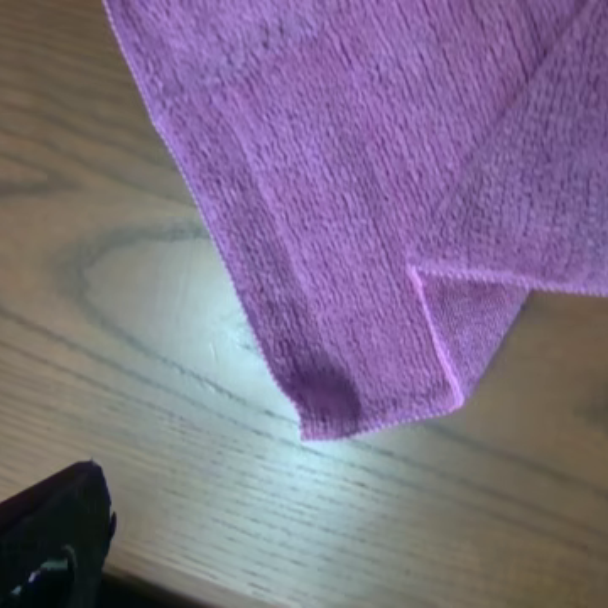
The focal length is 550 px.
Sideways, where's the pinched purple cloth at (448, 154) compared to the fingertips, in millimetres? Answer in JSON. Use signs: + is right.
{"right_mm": 29}

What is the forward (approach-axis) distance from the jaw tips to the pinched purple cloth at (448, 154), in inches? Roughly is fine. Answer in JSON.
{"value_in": 5}

